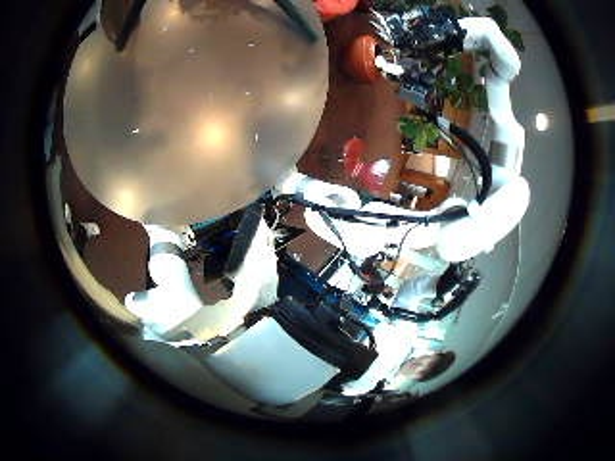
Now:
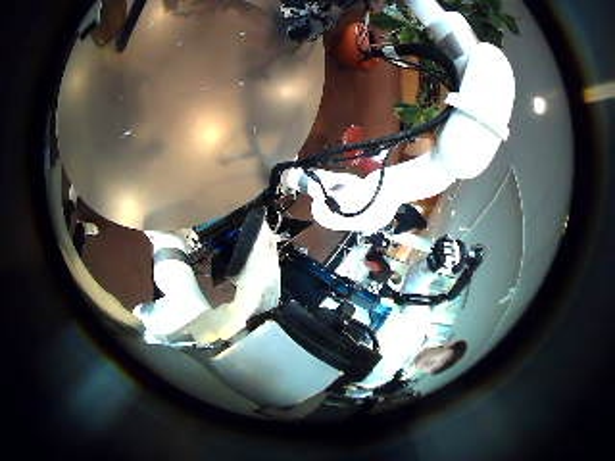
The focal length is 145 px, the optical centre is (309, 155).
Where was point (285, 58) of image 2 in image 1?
[291, 67]
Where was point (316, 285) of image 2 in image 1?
[307, 293]
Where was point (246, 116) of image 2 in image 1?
[250, 121]
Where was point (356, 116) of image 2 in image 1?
[358, 128]
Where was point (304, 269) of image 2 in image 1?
[296, 277]
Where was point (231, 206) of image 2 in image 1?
[229, 207]
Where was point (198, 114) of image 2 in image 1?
[202, 116]
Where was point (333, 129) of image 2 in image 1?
[333, 142]
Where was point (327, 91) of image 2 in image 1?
[331, 101]
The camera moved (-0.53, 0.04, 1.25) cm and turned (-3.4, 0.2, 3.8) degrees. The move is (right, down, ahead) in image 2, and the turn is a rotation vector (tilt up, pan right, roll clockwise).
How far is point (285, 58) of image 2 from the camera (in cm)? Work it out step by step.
Match in image 1: (291, 67)
Lens distortion: too large to triangulate
Estimated depth ≈ 39.1 cm
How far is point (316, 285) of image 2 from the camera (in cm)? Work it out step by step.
Match in image 1: (307, 293)
Lens distortion: too large to triangulate
Estimated depth ≈ 56.6 cm
